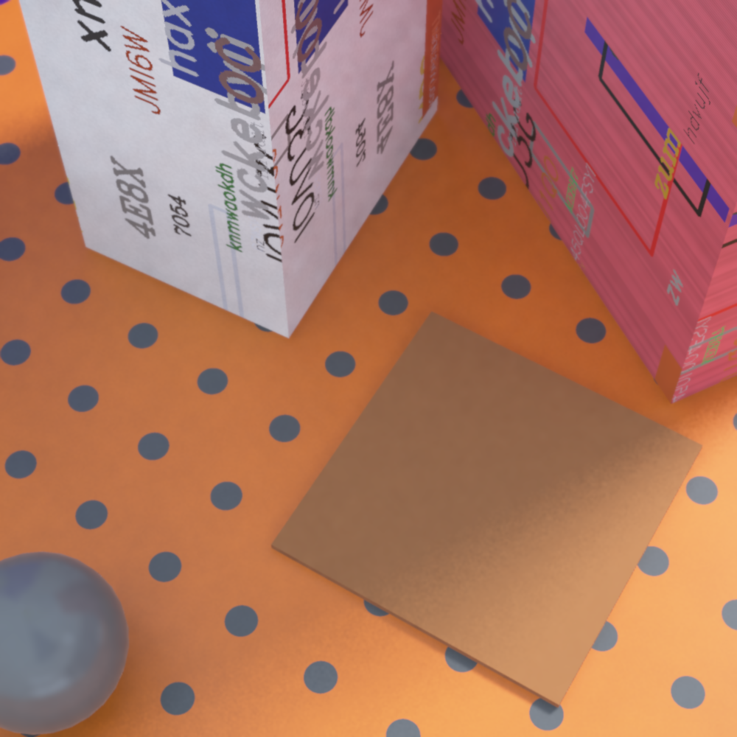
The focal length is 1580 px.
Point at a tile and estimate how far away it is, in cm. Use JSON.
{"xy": [490, 505], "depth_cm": 41.5}
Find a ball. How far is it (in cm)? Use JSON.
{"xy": [57, 642], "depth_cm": 35.6}
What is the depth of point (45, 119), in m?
0.485
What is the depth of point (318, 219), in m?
0.423
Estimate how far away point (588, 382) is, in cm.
43.6
